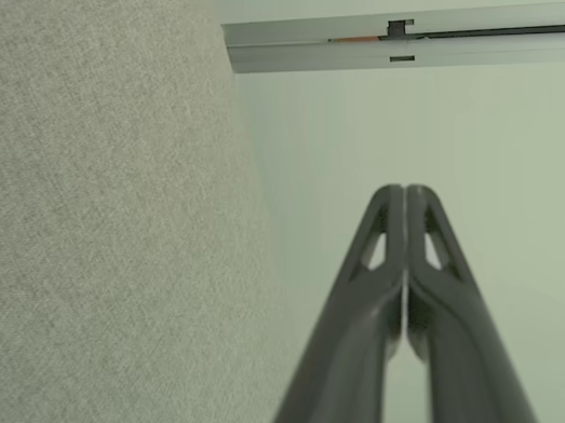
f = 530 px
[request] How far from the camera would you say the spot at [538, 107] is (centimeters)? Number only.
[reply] 63.4
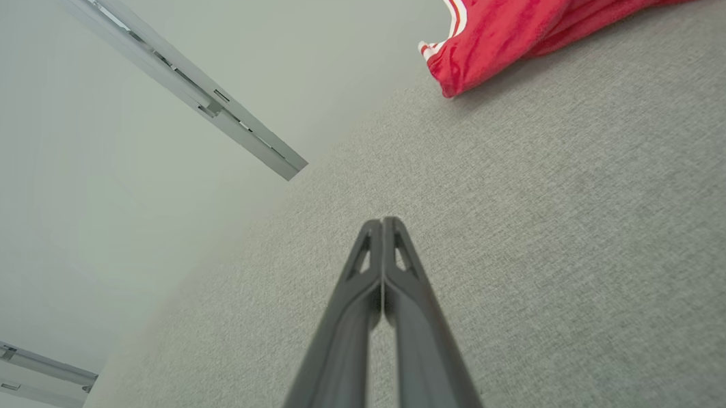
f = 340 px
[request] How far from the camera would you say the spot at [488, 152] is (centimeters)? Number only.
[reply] 23.3
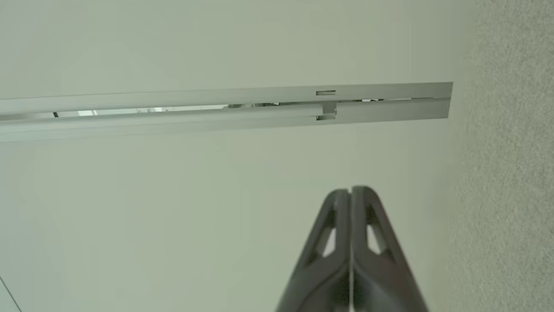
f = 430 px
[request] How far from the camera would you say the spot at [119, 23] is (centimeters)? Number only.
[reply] 74.8
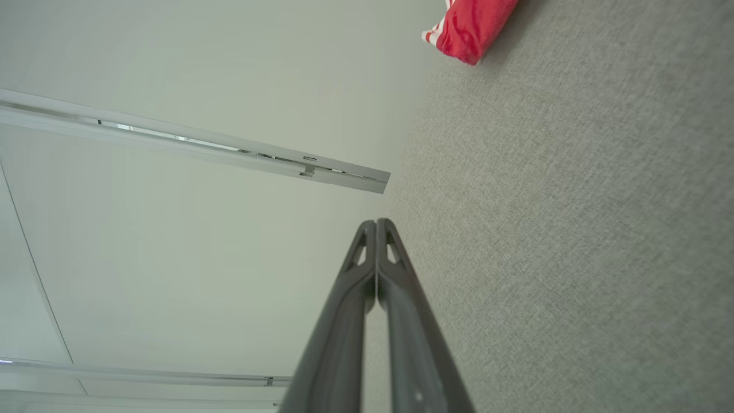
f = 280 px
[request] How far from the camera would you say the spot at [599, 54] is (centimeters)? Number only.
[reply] 14.3
